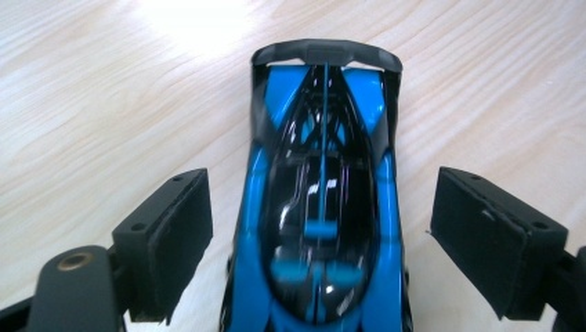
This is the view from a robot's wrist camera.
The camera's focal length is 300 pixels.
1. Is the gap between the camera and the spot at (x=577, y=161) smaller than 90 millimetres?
no
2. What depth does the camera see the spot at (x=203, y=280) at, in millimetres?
I'd estimate 131 millimetres.
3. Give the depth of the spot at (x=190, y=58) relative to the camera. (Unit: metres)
Around 0.178 metres.
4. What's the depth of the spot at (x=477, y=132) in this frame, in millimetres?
The spot at (x=477, y=132) sits about 159 millimetres away.
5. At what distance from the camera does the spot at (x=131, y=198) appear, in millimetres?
145 millimetres from the camera.
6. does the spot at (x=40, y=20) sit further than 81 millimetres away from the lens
yes
